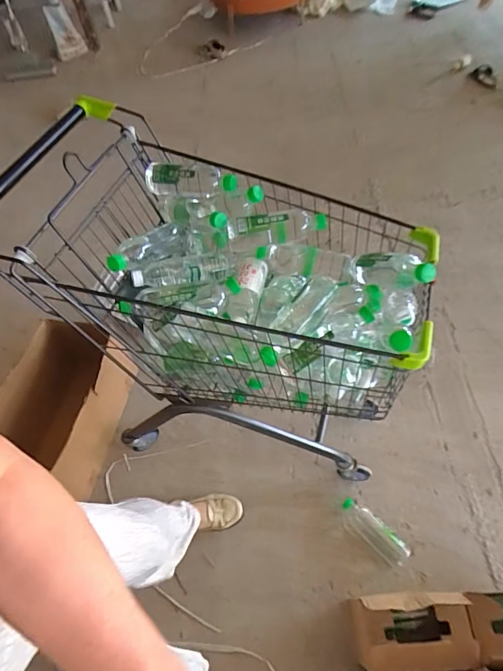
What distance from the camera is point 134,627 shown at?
0.917 ft

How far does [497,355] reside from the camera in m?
1.445

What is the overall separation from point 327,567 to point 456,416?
0.626m

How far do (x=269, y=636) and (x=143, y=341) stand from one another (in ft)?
2.755

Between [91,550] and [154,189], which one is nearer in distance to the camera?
[91,550]

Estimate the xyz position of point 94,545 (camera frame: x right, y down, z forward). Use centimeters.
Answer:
(-11.4, 15.3, 29.5)

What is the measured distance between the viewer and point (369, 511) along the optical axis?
3.673 feet

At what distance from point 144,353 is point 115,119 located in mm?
506

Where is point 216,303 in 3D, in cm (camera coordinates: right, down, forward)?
(-6.8, -6.2, 78.6)

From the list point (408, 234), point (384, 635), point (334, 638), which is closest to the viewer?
point (408, 234)

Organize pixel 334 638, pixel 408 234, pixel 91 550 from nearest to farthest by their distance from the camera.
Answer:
pixel 91 550 → pixel 408 234 → pixel 334 638

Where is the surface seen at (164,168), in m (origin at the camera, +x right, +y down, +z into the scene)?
(-0.178, -0.343, 0.834)

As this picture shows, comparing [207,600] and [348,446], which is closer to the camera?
[207,600]

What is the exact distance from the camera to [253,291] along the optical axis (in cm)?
80.2

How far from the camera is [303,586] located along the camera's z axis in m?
1.083

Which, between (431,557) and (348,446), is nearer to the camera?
(431,557)

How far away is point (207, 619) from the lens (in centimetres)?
107.3

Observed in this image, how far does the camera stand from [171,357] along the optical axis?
789mm

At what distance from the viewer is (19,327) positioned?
5.605 feet

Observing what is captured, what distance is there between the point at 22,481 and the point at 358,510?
1.037 metres

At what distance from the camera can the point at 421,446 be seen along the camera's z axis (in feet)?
4.157

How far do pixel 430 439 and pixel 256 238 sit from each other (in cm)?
88.9

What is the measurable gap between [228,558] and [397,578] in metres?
0.455
